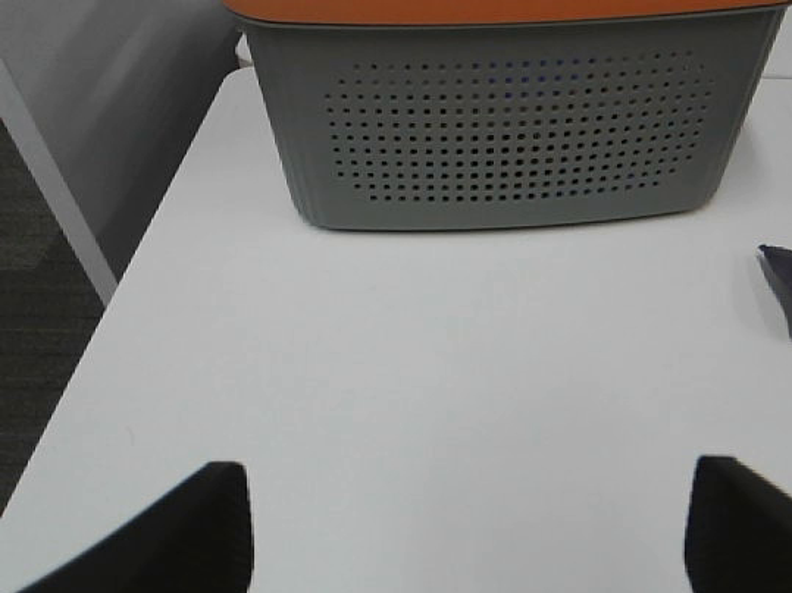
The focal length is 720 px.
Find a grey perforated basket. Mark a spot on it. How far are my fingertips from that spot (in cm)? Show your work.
Where the fingertips would meet: pixel (467, 510), depth: about 12.1 cm
Grey perforated basket: pixel (547, 124), depth: about 47.5 cm
Forward = object depth - fingertip depth = 47.5 - 12.1 = 35.4 cm
Right of the fingertips: about 5.2 cm
Down from the fingertips: about -16.0 cm
Distance = sqrt(forward^2 + right^2 + down^2) = sqrt(35.4^2 + 5.2^2 + (-16.0)^2) = 39.2 cm
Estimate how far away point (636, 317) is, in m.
0.493
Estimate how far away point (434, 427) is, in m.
0.433
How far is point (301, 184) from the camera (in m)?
0.517
